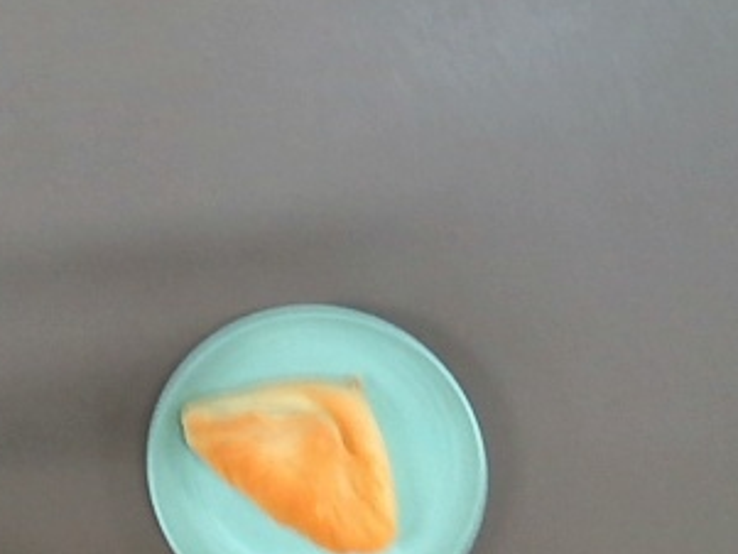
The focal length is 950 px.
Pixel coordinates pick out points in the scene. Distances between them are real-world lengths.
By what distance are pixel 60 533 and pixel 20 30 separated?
31.7 cm

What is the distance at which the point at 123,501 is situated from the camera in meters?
0.589

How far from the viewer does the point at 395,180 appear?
56.1 cm

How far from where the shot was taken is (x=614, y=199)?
1.857ft

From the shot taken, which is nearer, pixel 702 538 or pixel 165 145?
pixel 165 145

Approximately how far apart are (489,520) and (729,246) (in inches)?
8.46

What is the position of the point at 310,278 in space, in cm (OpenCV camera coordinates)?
(-3.7, 0.0, 56.9)

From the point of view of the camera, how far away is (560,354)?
1.901ft

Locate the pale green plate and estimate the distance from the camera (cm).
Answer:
(435, 503), 58.1 cm

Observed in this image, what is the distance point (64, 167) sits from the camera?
0.555m

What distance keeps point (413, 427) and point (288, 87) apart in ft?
0.707

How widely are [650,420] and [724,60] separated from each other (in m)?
0.212

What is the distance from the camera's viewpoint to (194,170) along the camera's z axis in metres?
0.557

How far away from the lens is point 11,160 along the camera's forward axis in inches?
21.79

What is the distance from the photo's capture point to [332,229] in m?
0.564

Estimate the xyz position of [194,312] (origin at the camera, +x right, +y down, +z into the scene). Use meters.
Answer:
(-0.107, 0.022, 0.570)
